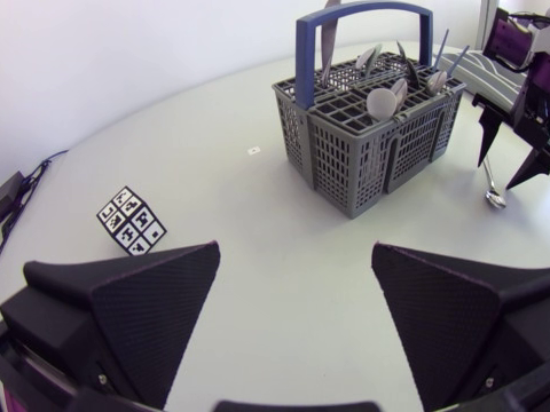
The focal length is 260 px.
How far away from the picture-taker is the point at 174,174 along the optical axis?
0.400 metres

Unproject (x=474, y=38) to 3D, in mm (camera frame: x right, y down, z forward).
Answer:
(1027, -860, 830)

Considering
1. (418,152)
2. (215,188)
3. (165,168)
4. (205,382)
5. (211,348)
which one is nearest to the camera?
(205,382)

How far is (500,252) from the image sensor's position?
0.716ft

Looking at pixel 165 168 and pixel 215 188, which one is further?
pixel 165 168

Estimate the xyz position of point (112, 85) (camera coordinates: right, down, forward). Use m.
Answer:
(-0.441, -0.308, 0.539)

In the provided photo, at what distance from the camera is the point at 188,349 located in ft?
0.732

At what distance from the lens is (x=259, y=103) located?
50.2cm

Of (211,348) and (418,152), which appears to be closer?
(211,348)

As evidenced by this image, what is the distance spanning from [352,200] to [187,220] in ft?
0.691

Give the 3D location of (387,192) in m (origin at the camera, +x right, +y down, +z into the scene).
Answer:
(0.139, -0.015, 0.299)

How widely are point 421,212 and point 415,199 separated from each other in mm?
21

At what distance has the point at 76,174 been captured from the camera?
0.474 meters

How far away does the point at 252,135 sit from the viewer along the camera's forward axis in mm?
431

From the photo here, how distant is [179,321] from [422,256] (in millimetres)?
80

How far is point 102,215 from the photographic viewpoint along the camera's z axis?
0.279 meters

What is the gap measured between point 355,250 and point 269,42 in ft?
2.099

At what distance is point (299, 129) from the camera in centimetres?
26.7

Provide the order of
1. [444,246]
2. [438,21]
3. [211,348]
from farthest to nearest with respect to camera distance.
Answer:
[438,21]
[444,246]
[211,348]

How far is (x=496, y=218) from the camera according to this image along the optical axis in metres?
0.246

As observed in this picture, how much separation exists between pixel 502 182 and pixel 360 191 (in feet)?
0.815

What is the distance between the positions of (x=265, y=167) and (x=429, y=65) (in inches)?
11.23

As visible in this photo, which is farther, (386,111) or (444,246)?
(444,246)
